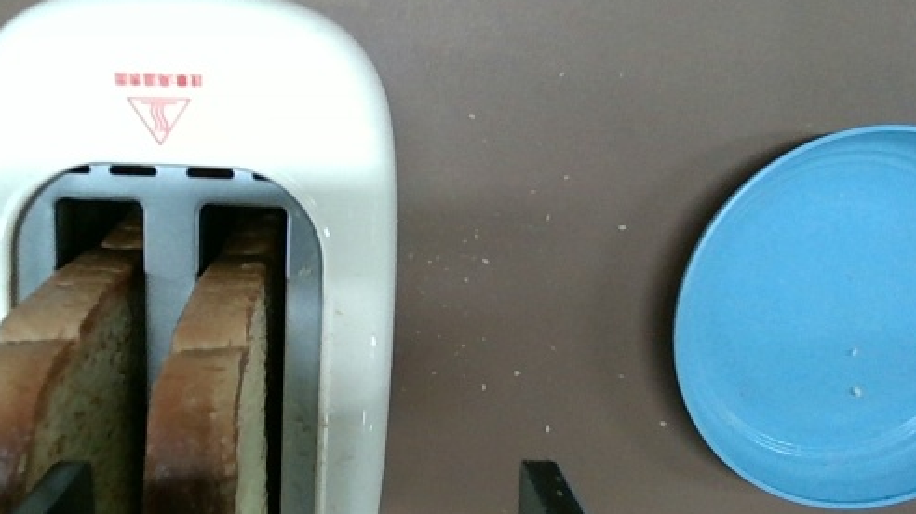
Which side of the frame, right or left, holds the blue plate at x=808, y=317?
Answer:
right
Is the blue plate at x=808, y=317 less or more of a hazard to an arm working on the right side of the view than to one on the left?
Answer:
more
